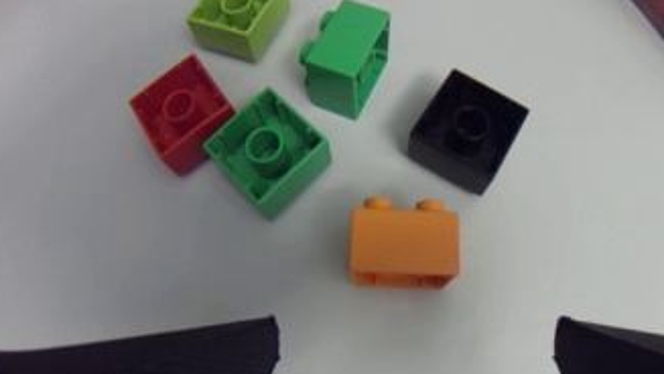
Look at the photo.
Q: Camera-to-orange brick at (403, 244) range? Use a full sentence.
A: Looking through the camera, the orange brick at (403, 244) is about 0.129 m away.
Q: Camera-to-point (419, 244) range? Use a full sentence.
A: Looking through the camera, point (419, 244) is about 0.128 m away.
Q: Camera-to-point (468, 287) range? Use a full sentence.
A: Looking through the camera, point (468, 287) is about 0.153 m away.
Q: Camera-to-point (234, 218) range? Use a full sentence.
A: Looking through the camera, point (234, 218) is about 0.169 m away.
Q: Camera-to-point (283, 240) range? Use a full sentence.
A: Looking through the camera, point (283, 240) is about 0.165 m away.
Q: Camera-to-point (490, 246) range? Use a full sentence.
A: Looking through the camera, point (490, 246) is about 0.157 m away.
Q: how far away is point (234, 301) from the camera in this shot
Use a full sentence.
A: Point (234, 301) appears at a camera distance of 0.159 m.
